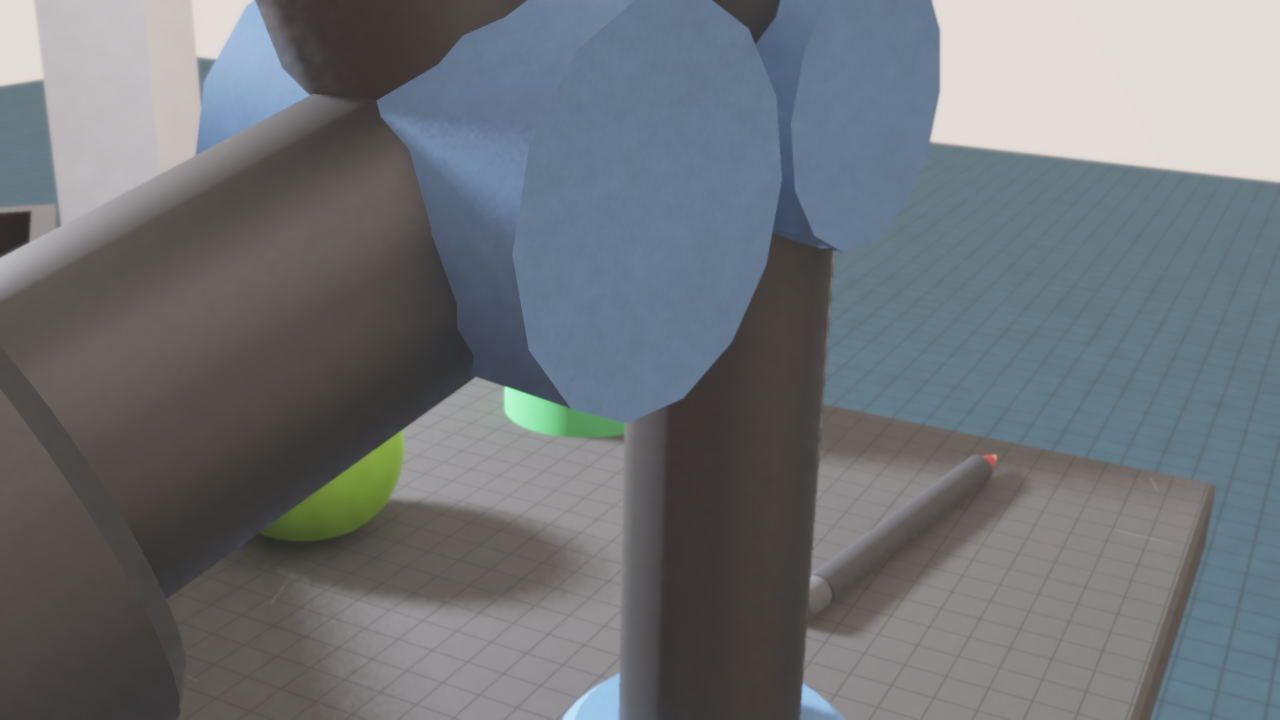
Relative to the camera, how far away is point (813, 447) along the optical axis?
28.1 cm

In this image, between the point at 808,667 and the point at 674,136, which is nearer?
the point at 674,136

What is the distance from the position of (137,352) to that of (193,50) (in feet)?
9.624

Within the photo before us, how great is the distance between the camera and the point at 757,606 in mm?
284

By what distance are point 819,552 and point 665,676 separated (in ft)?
0.619

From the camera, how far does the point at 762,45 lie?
23.3 cm

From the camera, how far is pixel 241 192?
0.152 metres

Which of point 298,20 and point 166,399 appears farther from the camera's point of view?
point 298,20

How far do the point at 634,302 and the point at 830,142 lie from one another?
0.084 m

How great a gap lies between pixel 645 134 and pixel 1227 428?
8.444 feet

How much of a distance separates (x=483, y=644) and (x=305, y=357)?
0.910 feet

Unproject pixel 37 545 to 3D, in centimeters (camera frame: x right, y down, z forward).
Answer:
(-5.2, 1.6, 12.1)

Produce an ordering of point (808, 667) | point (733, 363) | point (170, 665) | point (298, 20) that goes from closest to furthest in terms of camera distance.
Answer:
point (170, 665)
point (298, 20)
point (733, 363)
point (808, 667)

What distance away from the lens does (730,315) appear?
188 mm

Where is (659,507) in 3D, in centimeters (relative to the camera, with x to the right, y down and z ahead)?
(0.4, 2.9, 28.0)

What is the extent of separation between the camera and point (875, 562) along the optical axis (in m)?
0.454

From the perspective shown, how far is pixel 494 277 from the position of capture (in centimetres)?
15.5

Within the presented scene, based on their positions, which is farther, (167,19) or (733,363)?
(167,19)

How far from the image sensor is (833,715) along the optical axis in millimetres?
323

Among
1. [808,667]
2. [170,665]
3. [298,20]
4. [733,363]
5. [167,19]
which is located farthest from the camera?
[167,19]

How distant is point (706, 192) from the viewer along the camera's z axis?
177 mm

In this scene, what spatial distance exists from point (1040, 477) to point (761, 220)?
37.5 centimetres

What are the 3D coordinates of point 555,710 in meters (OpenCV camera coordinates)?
(-0.023, 0.095, 0.383)
